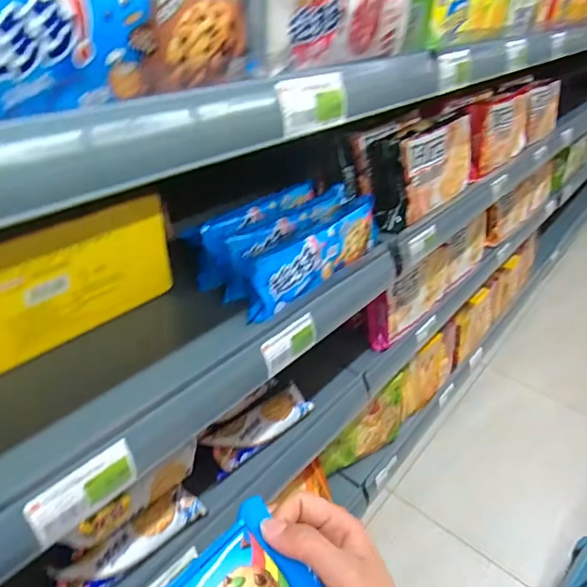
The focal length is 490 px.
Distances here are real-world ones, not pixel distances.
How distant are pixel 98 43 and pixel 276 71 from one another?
0.147m

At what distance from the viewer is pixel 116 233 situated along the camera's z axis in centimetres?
47.3

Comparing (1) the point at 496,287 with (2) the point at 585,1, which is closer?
(2) the point at 585,1

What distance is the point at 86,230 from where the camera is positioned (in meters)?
0.449

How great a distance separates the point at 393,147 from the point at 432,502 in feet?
2.840

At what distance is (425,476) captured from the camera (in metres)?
1.173

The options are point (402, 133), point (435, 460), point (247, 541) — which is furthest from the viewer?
point (435, 460)

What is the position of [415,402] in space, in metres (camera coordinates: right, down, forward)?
(0.253, 0.225, 1.019)

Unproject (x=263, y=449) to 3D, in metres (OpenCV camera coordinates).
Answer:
(-0.040, 0.208, 0.655)

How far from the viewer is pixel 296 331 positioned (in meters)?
0.533

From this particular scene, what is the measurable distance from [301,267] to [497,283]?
0.872 m

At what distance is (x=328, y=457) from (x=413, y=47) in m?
0.682

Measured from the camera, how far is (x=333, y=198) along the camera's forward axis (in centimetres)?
64.0

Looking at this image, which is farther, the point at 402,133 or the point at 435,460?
the point at 435,460

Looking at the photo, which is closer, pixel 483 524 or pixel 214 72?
pixel 214 72

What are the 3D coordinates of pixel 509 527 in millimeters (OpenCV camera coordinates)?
(466, 505, 1060)

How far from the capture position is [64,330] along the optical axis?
0.473 metres

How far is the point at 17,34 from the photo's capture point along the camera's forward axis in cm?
22.8

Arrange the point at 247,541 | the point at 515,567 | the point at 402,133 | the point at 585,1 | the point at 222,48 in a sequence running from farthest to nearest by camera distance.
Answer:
the point at 515,567
the point at 585,1
the point at 402,133
the point at 222,48
the point at 247,541

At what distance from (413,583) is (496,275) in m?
0.731

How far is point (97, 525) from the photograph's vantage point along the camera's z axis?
50.8 centimetres

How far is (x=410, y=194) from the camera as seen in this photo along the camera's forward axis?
66.9cm

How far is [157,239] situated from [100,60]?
26.0 centimetres
